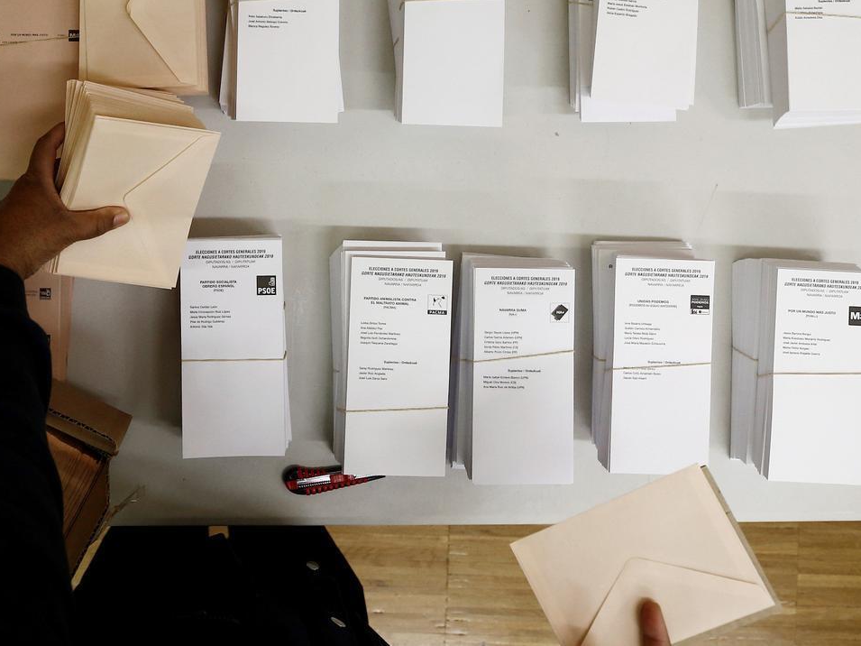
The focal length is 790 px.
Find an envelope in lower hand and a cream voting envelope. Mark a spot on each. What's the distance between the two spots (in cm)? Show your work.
Envelope in lower hand: pixel (144, 193), depth ≈ 73.7 cm
Cream voting envelope: pixel (144, 9), depth ≈ 78.5 cm
Offset across the image ≈ 18.6 cm
Depth offset = 78.5 − 73.7 = 4.8 cm
Distance = √(offset across the image² + depth offset²) = √(18.6² + 4.8²) = 19.2 cm
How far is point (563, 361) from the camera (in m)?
0.818
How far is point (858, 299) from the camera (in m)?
0.813
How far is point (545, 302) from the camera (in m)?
0.813
